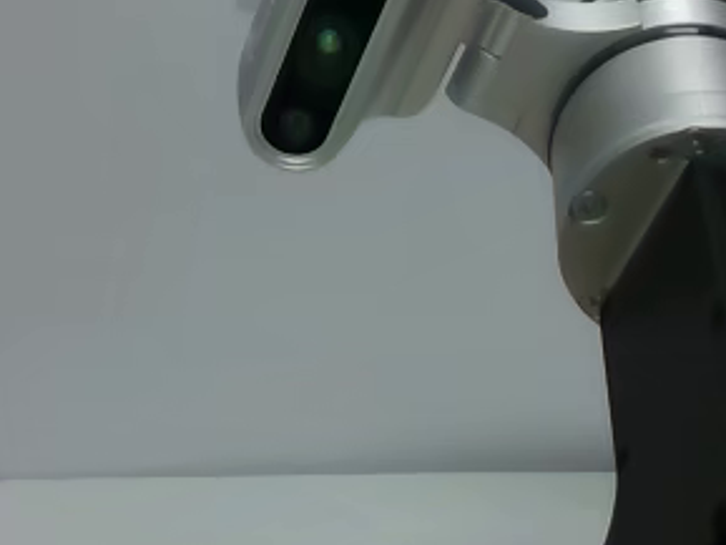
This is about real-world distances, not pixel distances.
Q: How much distance lies between the point at (508, 385) and the point at (275, 312), point to point?
A: About 12.7 centimetres
Q: Guess how far the point at (275, 312) is from the lens.
A: About 81.0 centimetres
Q: How far is the point at (307, 468) from where the picture was taken?
A: About 82.4 centimetres
Q: What distance separates the point at (460, 259) from the point at (157, 149)?
A: About 16.8 centimetres
Q: how far apart the point at (307, 468) and the point at (398, 292)
A: About 10.9 centimetres
Q: Is the point at (460, 259) more than 40 centimetres from where the picture was taken?
A: Yes
Q: Determine whether the point at (398, 292) is located at a distance greater than 200 centimetres from the camera.
A: No
Q: distance from camera to the point at (508, 385)?
A: About 80.6 centimetres
